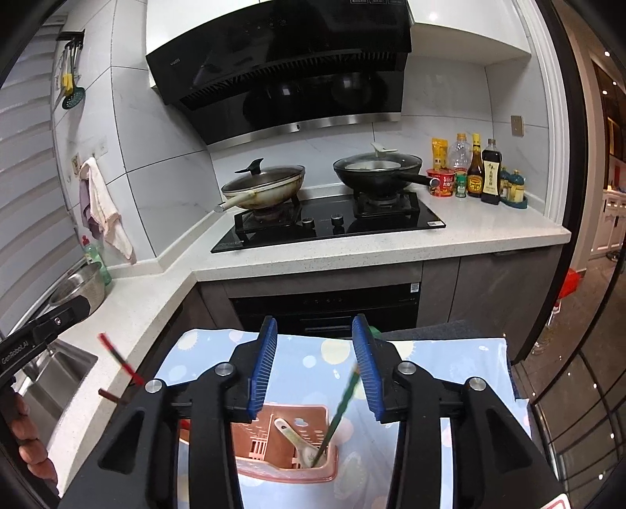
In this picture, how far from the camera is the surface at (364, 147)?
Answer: about 1004 millimeters
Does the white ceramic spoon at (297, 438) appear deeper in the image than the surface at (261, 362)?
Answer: yes
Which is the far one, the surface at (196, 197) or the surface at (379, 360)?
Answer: the surface at (196, 197)
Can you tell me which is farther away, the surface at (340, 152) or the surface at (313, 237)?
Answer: the surface at (340, 152)
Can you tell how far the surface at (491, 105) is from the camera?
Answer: about 774 millimeters
